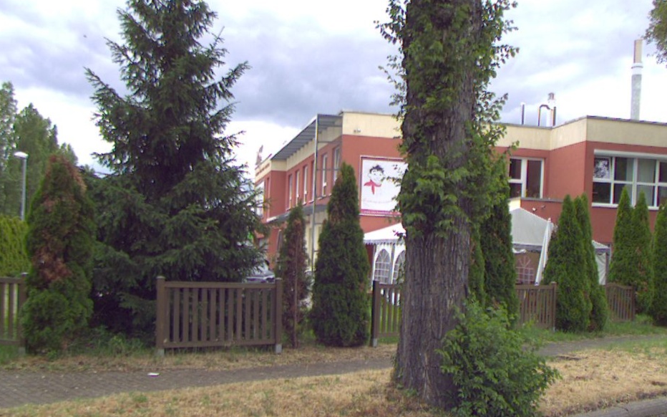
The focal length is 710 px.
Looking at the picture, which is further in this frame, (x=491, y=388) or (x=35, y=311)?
(x=35, y=311)

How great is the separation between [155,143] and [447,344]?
7037 millimetres

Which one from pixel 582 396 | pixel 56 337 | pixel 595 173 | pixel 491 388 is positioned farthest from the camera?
pixel 595 173

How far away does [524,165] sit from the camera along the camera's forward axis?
29.2 metres

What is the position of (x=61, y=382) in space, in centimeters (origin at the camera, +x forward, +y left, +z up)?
(787, 309, -190)

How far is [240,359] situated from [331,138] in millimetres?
19862

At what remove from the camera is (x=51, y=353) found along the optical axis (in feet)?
29.8

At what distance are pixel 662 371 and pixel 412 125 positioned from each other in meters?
5.90

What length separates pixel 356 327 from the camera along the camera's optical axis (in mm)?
11627

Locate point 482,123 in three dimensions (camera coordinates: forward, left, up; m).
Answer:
(6.97, -1.43, 0.77)

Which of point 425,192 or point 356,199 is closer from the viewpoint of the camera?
point 425,192

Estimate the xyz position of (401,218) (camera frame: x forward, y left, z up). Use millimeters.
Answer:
(6420, -604, -95)

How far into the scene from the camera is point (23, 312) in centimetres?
935

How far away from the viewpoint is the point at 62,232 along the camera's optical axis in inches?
365

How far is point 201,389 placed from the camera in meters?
6.85

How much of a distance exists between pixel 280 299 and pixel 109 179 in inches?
131

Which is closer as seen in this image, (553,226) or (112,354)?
(112,354)

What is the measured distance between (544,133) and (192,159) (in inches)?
801

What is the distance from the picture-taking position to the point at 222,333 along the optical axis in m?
10.3

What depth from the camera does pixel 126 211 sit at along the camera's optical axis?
35.2 feet

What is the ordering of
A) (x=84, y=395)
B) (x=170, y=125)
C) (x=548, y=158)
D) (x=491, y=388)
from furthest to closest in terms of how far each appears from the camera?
(x=548, y=158)
(x=170, y=125)
(x=84, y=395)
(x=491, y=388)

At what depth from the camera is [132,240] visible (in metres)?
11.4

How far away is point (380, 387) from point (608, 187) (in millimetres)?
28586
